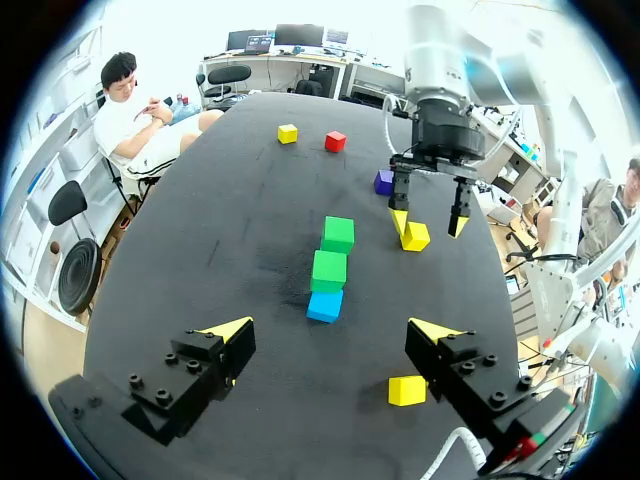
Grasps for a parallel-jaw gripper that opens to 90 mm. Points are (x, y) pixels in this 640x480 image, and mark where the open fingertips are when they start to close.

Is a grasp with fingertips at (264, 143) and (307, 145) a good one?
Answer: No

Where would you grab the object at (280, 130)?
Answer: [[275, 139], [298, 135]]

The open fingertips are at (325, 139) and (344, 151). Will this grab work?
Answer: Yes

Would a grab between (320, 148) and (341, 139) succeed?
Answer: Yes

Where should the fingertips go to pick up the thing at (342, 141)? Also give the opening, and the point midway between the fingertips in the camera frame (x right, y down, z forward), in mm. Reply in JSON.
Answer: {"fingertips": [[316, 144], [351, 145]], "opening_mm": 75, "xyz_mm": [9, -206, 401]}

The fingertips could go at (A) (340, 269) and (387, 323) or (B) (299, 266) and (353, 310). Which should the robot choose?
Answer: B

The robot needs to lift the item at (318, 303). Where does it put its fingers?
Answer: [[298, 287], [352, 292]]

